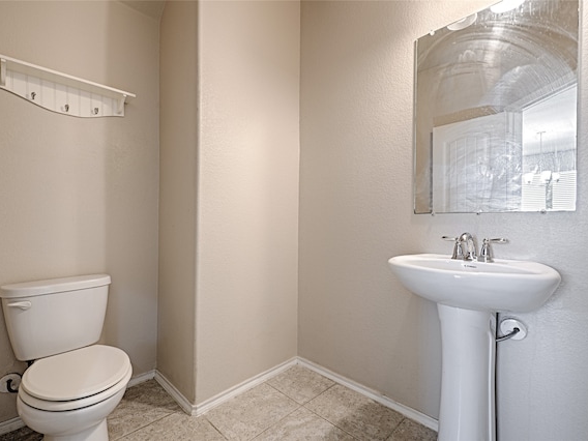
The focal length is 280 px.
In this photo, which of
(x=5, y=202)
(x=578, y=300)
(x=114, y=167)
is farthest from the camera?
(x=114, y=167)

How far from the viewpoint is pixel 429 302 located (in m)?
1.41

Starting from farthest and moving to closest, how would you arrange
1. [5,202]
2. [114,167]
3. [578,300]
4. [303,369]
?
1. [303,369]
2. [114,167]
3. [5,202]
4. [578,300]

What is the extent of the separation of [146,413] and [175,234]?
3.08 feet

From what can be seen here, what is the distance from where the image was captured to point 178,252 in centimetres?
158

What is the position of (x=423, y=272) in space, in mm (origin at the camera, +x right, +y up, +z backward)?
(456, -185, -1033)

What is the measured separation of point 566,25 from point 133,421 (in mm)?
2497

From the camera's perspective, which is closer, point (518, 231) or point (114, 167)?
point (518, 231)

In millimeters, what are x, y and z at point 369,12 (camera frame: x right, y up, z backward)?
(415, 1164, -1618)

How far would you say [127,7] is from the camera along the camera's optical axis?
1.66 m

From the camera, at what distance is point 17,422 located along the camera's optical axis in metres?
1.30

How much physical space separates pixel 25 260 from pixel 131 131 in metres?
0.88

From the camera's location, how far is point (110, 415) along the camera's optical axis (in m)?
1.39

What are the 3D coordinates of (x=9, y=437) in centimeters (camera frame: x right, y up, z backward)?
(-131, -100, -124)

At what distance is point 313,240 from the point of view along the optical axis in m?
1.90

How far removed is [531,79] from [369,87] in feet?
2.32

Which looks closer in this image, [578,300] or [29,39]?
[578,300]

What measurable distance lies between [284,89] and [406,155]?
3.01ft

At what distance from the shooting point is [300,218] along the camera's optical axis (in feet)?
6.46

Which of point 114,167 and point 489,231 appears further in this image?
point 114,167

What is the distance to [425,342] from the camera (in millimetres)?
1422

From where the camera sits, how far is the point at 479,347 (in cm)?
111

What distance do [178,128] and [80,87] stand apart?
0.54m
